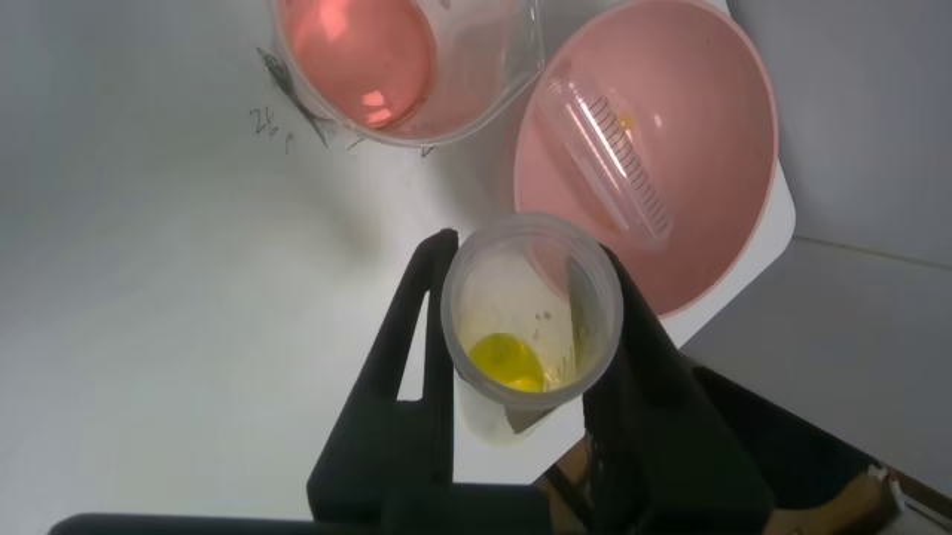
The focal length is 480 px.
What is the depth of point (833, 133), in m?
0.31
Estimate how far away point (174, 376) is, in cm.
23.9
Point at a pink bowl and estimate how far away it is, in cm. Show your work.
Location: (665, 52)
Opposite edges: (552, 61), (759, 214)
Apparent size = sqrt((759 - 552)**2 + (214 - 61)**2) = 257 px
Actual size ~ 13.5 cm
Depth = focal length * actual size / apparent size = 480 * 13.5 / 257 = 25.2 cm
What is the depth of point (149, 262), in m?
0.22
